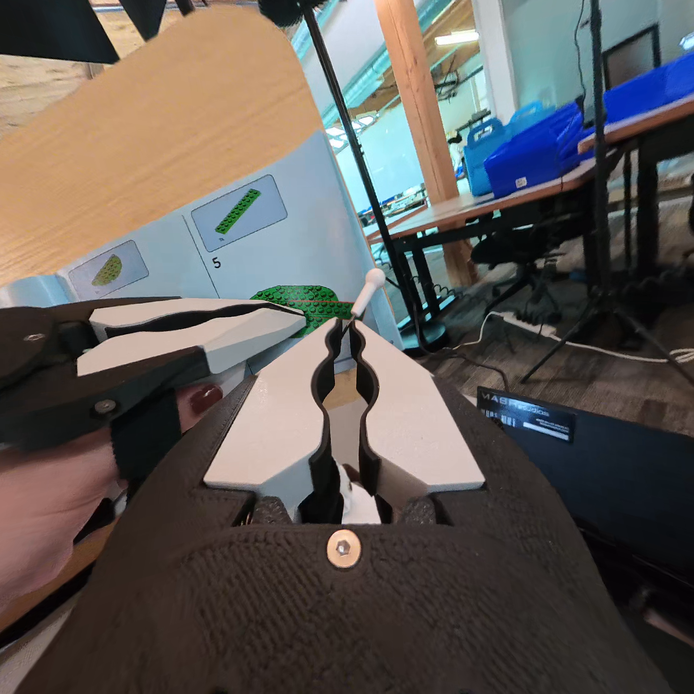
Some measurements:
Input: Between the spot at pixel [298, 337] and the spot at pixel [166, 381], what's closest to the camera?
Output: The spot at pixel [166, 381].
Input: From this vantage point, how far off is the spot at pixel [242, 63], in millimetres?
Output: 149 mm.
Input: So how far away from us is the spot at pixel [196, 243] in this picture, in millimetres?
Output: 169 mm.
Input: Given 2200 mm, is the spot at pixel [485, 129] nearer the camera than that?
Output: Yep.
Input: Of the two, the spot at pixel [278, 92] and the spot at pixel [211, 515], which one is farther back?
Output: The spot at pixel [278, 92].
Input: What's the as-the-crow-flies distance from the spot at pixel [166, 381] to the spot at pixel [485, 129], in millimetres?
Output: 1852 mm.
